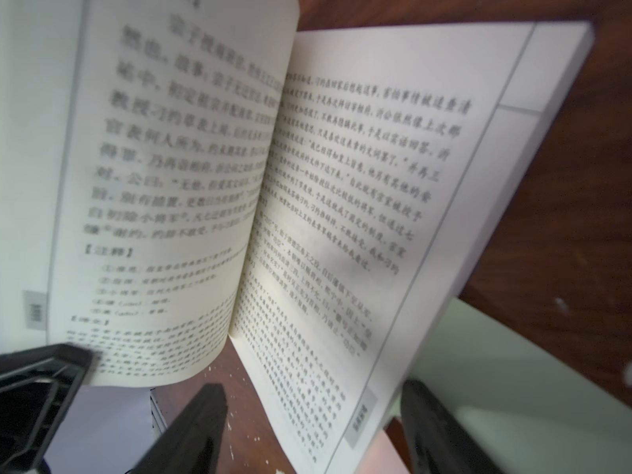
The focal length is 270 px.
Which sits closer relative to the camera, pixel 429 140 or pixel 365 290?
pixel 429 140

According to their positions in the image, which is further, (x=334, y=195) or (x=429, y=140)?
(x=334, y=195)

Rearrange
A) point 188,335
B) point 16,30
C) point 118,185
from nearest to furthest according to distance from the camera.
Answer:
1. point 16,30
2. point 118,185
3. point 188,335

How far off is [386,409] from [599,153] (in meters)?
0.099

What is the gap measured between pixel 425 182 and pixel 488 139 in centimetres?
1.9

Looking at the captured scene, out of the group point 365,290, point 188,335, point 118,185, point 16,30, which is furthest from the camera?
point 188,335

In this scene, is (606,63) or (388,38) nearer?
(606,63)

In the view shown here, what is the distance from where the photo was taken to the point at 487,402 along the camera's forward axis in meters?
0.083

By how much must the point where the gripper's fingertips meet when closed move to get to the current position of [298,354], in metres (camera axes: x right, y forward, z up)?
(-0.004, 0.049, -0.009)

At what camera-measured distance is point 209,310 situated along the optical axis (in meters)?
0.136

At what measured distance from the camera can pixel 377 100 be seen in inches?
3.82

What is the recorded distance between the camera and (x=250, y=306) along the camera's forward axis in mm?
177

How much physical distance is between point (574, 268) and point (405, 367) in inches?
2.29

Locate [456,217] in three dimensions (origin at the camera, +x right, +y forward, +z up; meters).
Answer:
(0.042, 0.084, 0.005)

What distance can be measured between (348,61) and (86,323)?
14.9 centimetres

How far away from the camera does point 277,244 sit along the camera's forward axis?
0.484 feet

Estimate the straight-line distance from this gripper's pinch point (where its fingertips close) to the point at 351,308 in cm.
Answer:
3.6

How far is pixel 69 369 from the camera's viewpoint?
0.394 feet

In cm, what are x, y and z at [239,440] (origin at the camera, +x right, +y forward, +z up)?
(-6.3, 21.1, -15.4)

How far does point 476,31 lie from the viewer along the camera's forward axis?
3.01 inches

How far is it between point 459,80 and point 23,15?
0.367ft

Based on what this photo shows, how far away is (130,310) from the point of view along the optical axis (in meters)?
0.110

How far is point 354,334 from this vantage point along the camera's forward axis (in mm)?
115

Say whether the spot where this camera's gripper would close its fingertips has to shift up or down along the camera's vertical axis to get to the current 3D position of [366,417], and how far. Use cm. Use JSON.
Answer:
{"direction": "down", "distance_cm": 2.1}

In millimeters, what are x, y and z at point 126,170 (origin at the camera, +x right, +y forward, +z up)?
(-60, 80, 20)

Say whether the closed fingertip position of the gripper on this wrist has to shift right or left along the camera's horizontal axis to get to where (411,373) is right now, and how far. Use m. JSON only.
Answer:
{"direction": "right", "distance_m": 0.040}

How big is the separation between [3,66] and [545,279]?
14.6 cm
